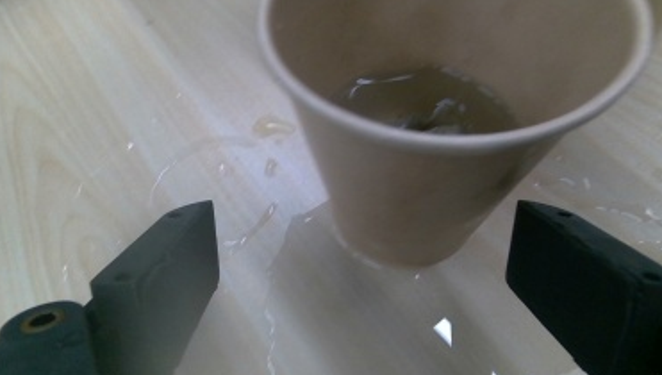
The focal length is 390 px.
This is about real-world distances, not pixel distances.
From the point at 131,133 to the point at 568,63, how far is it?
0.558 feet

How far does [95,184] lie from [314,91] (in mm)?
111

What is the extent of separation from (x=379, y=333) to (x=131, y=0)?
0.784 ft

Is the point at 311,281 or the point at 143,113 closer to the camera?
the point at 311,281

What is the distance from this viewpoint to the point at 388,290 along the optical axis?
0.131 meters

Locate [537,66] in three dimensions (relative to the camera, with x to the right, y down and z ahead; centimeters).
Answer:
(5.3, -3.1, 10.0)

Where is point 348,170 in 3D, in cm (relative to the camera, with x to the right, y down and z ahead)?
(0.4, -0.3, 8.1)

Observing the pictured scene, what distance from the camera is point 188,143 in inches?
6.72

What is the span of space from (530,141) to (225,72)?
16.4cm

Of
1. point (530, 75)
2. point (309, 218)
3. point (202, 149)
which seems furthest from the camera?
point (202, 149)

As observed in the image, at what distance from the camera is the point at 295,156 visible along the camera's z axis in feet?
0.535

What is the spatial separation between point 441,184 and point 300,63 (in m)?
0.049

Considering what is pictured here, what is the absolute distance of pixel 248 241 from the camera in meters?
0.144

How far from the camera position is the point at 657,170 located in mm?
147

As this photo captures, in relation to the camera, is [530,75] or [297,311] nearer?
[530,75]

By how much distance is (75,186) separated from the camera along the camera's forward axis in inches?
6.43

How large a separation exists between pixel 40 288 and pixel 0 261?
23 mm

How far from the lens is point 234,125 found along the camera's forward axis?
17.4cm

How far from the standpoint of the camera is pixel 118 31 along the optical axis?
22.0 centimetres

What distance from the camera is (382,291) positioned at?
130mm

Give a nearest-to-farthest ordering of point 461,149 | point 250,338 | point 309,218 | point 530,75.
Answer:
point 461,149 < point 530,75 < point 250,338 < point 309,218

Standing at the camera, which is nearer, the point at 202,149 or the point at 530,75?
the point at 530,75

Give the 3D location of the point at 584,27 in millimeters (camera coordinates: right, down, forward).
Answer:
(54, -34, 84)
